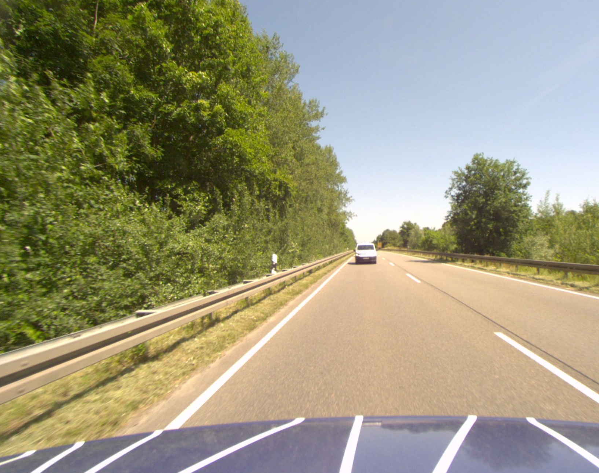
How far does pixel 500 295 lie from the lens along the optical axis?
9.37 metres

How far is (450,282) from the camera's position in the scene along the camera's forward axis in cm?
1290

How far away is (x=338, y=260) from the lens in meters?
33.9

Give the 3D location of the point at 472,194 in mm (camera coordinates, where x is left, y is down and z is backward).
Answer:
(-14581, -3569, -25908)

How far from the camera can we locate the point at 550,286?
10206 millimetres

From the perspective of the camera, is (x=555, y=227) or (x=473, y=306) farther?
(x=555, y=227)

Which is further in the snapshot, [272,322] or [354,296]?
[354,296]

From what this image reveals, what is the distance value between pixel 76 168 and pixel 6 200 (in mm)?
1965

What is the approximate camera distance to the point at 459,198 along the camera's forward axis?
89.2ft

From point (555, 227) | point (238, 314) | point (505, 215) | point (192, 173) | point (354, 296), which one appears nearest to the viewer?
point (238, 314)

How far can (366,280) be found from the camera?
15254 millimetres

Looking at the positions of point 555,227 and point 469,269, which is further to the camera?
point 555,227

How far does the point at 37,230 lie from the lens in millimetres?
7023

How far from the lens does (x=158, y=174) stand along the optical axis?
43.5ft

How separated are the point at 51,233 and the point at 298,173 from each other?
21.8 m

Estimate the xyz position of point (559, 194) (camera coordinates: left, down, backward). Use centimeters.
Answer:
(-3139, -520, -3540)

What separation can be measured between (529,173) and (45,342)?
28.8 meters

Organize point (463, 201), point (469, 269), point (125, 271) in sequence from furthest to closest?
1. point (463, 201)
2. point (469, 269)
3. point (125, 271)

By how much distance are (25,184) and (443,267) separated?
20.6 metres

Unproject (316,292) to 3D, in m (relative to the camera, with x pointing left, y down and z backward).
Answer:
(-0.71, 2.03, -12.00)

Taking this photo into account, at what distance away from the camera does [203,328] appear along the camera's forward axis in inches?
258

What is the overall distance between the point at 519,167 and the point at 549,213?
17843 millimetres

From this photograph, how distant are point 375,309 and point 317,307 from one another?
1.64 m
